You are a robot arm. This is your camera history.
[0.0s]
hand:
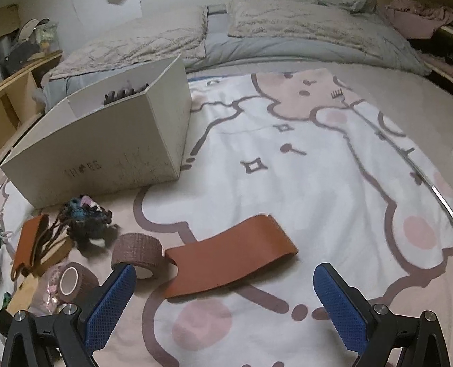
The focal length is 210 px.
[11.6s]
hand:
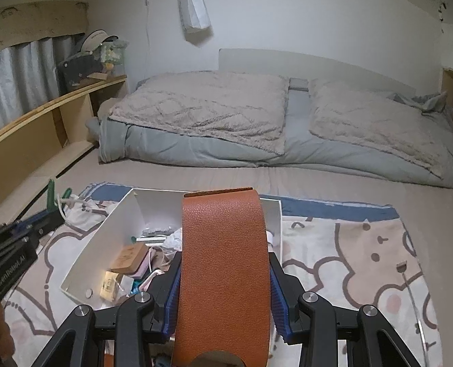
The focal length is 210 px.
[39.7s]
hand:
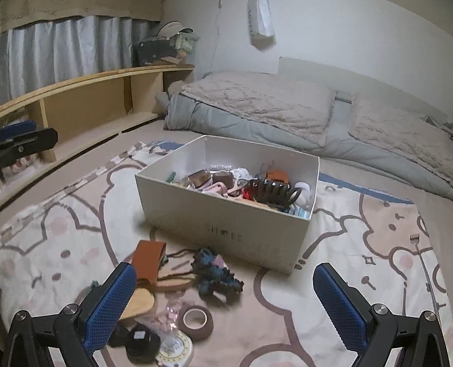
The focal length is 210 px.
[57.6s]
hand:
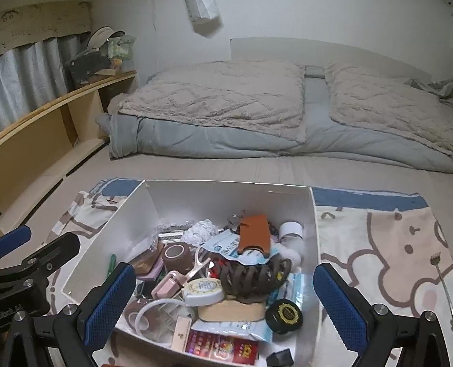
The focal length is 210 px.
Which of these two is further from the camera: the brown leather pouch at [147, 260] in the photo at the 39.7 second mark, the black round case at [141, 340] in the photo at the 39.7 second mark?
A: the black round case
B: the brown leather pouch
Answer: B
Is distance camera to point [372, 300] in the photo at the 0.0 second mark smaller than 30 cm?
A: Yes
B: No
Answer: A
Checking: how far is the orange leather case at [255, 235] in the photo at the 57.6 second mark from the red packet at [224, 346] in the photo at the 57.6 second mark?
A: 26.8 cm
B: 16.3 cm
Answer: B
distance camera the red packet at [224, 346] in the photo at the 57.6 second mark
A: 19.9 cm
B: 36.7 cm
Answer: A
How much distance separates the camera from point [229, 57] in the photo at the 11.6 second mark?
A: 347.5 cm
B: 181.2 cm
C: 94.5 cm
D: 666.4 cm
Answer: C
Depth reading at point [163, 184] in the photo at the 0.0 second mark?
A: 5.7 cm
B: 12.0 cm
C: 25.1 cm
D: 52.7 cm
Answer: C
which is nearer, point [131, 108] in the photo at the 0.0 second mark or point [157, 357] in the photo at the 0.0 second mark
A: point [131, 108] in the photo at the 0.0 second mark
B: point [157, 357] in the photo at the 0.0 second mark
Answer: B
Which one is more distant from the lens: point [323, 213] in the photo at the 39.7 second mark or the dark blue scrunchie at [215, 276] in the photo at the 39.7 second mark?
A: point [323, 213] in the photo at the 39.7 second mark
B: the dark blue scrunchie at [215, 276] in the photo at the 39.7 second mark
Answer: A
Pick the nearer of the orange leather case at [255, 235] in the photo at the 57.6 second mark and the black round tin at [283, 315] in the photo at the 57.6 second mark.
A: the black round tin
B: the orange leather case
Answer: A
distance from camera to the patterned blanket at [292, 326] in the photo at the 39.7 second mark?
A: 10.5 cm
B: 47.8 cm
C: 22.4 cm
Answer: C
